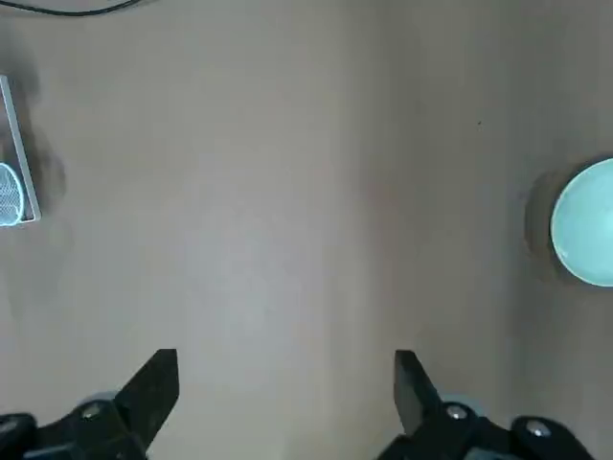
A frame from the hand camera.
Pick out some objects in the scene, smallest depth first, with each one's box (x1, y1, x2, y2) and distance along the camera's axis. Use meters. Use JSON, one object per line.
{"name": "white mesh cup", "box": [0, 163, 25, 227], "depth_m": 0.528}
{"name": "light turquoise bowl", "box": [551, 159, 613, 287], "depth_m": 0.579}

